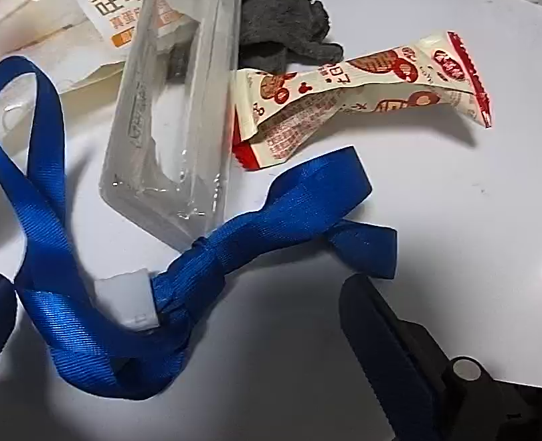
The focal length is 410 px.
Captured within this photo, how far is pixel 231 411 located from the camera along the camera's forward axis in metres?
0.106

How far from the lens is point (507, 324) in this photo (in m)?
0.133

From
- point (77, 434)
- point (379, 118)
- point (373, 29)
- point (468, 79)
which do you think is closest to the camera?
point (77, 434)

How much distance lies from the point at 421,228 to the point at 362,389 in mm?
67

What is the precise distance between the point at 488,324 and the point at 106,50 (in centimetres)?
18.4

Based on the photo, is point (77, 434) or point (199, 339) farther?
point (199, 339)

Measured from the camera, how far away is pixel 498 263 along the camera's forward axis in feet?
0.487

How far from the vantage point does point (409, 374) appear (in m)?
0.082

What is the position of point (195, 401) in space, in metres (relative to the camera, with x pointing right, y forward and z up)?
(-0.019, 0.106, -0.051)

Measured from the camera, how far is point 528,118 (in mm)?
215

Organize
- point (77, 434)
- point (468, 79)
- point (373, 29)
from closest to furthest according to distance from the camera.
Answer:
point (77, 434) < point (468, 79) < point (373, 29)

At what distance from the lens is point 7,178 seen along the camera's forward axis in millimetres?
111

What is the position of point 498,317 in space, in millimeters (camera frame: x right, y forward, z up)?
(87, 134, -37)

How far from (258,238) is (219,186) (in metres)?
0.034

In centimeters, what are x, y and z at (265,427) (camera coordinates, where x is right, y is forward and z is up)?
(0.1, 10.5, -5.7)

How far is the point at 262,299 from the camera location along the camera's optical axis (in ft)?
0.419

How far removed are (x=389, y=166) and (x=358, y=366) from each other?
0.087 m

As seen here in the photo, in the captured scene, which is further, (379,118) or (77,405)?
(379,118)

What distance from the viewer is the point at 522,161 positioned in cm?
18.9

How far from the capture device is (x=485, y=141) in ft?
0.630

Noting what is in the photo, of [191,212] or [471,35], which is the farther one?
[471,35]

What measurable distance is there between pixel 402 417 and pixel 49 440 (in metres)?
0.090

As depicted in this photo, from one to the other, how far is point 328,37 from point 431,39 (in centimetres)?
8.3
